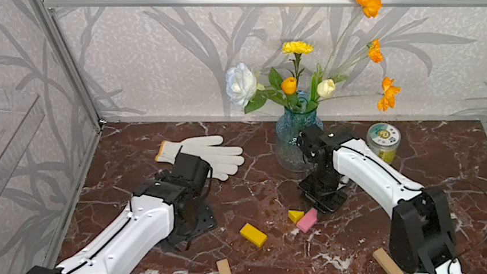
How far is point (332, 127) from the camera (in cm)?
123.2
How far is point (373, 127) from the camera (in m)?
1.103
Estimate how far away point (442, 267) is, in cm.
67.5
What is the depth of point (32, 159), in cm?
97.8
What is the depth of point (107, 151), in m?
1.165
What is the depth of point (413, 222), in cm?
65.3
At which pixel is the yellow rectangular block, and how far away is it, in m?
(254, 236), 0.987 m
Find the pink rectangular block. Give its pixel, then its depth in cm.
(309, 220), 100.9 cm
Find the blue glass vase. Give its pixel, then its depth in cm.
(290, 123), 103.2 cm
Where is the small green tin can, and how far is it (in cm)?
(383, 138), 107.5 cm
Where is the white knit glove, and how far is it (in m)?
(224, 161), 1.151 m
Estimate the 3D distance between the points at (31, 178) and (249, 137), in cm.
54.7
